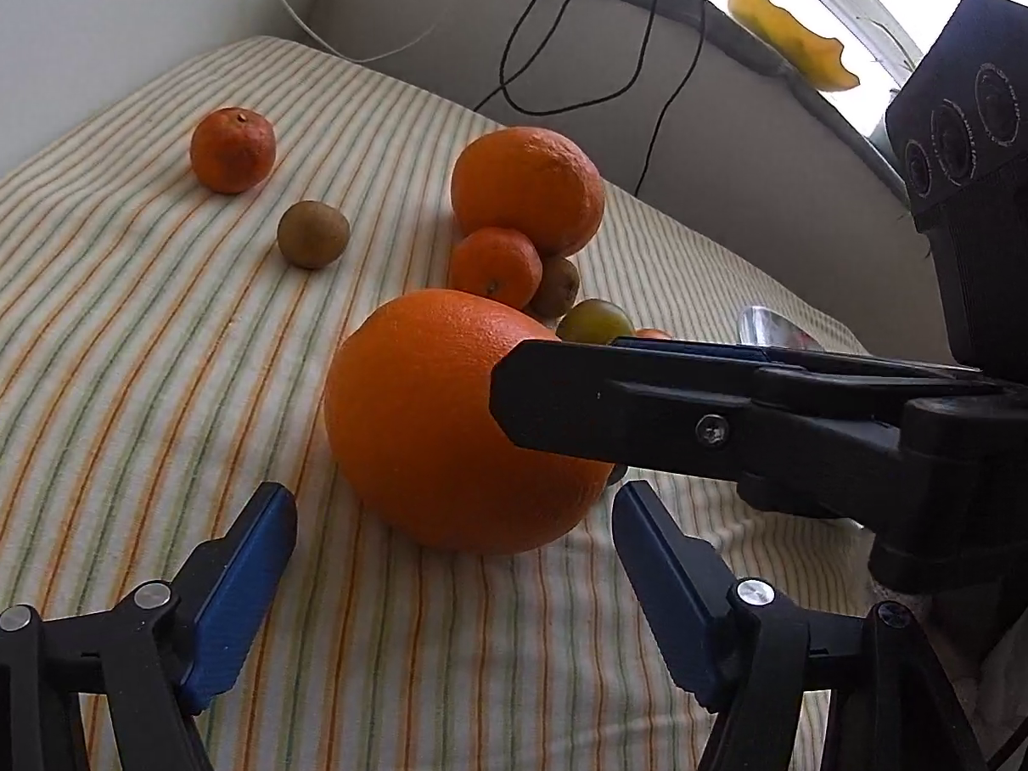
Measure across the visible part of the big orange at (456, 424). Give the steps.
Real span ~ 6.6 cm
Opposite edges: (400, 297), (513, 553)
Span in pixels = sqrt((513 - 400)**2 + (553 - 297)**2) = 280 px
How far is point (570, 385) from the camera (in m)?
0.08
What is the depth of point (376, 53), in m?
0.46
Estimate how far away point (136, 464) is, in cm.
11.3
